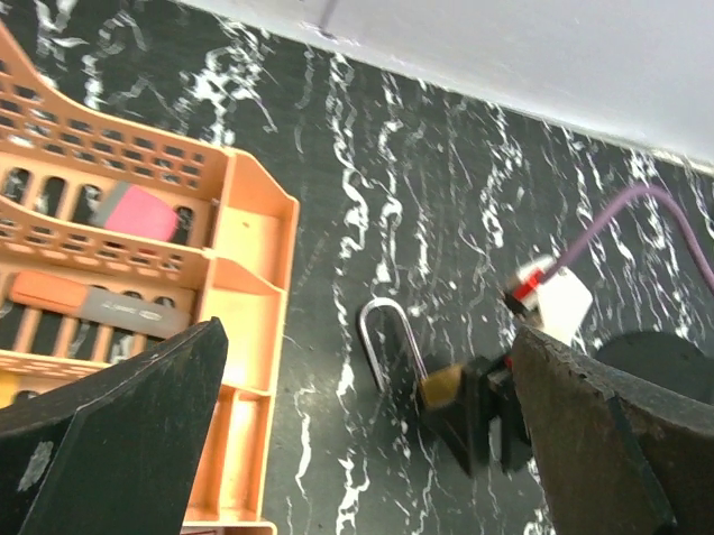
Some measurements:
Taken left-right from the claw, the padlock at pixel [444, 385] is located 2.6in to the right.
The forward offset of the padlock at pixel [444, 385] from the gripper's fingertips along the tool axis is 4.6in.
